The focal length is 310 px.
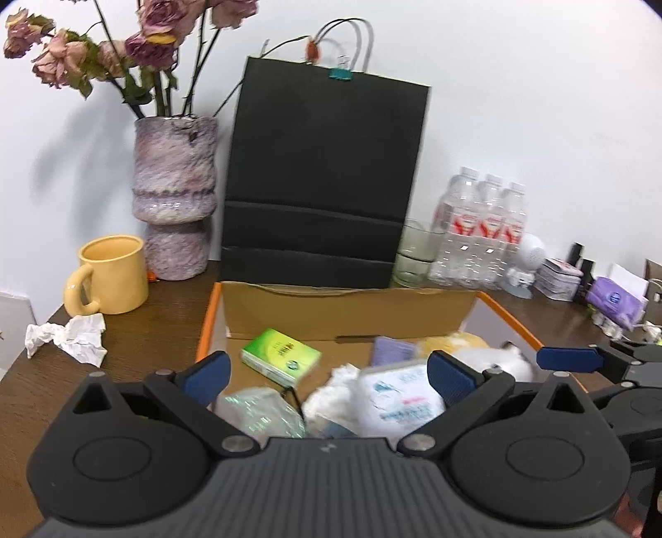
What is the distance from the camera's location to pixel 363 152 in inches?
15.32

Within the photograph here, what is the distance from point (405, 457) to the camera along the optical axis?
0.055 metres

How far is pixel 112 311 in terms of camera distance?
324 mm

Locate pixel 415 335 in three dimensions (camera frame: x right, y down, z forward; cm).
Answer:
(11.2, 7.6, 39.1)

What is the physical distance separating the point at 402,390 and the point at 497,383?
0.141 meters

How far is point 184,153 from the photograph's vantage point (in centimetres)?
35.0

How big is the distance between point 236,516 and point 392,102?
1.429 feet

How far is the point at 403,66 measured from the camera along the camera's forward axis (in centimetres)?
43.1

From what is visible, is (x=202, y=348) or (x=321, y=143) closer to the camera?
(x=202, y=348)

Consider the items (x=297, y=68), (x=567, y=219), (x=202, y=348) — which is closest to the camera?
(x=202, y=348)

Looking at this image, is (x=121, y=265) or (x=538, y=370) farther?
(x=121, y=265)

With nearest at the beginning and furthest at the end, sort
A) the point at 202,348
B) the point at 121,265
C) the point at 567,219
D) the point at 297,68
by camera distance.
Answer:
the point at 202,348 < the point at 121,265 < the point at 297,68 < the point at 567,219

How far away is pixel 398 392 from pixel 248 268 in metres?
0.290

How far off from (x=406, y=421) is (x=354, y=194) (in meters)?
0.304

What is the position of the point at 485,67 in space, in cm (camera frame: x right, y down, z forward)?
(29.7, -40.2, 43.5)

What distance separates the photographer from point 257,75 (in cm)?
33.0

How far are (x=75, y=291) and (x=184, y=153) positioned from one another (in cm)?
22.2

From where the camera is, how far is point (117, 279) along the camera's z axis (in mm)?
315

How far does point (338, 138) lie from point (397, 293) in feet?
0.705

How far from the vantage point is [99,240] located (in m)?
0.349

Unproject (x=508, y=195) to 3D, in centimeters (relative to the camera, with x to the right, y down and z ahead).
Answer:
(36.1, -16.5, 53.6)

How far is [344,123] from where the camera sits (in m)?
0.373
